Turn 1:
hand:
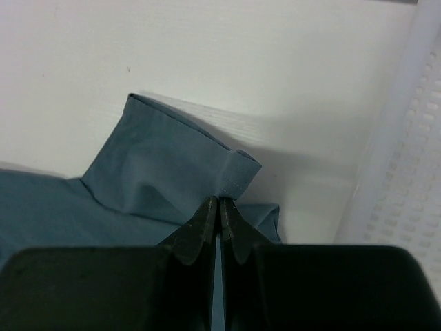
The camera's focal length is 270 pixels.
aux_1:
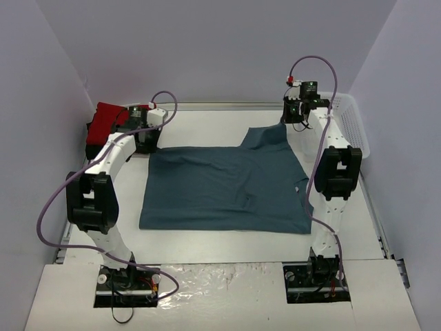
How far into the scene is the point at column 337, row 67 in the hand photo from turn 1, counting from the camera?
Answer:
9.2 inches
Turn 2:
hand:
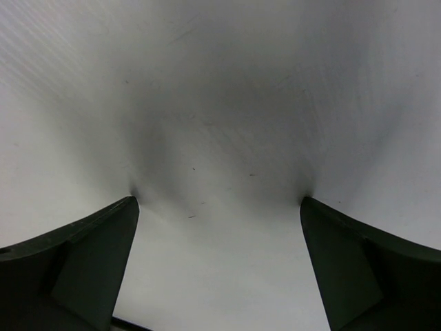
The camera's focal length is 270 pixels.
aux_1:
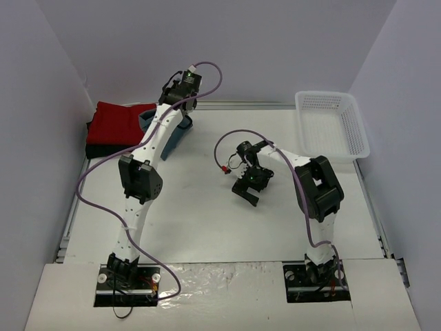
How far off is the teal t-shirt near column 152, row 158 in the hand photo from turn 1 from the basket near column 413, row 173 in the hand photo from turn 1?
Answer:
9.1 inches
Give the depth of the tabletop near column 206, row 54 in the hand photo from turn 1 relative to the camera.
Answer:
9.9 inches
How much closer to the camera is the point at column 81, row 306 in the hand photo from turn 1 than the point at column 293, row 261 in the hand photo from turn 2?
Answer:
6.8 inches
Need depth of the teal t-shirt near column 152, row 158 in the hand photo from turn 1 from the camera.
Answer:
10.0 inches
